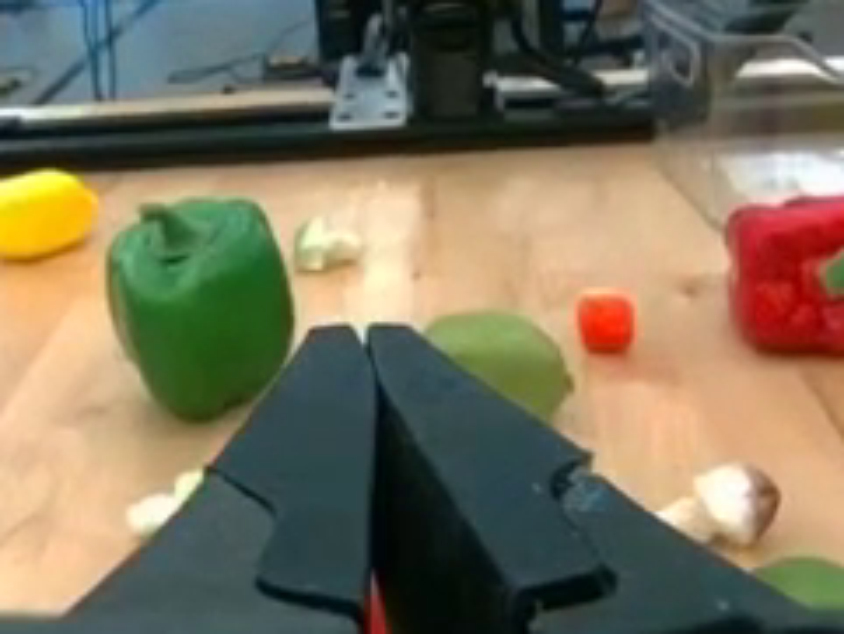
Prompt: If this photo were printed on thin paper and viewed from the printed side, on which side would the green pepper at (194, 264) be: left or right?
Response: left

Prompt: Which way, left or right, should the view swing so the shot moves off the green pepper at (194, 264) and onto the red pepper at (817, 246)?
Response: right

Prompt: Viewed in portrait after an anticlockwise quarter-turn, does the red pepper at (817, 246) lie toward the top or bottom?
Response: top

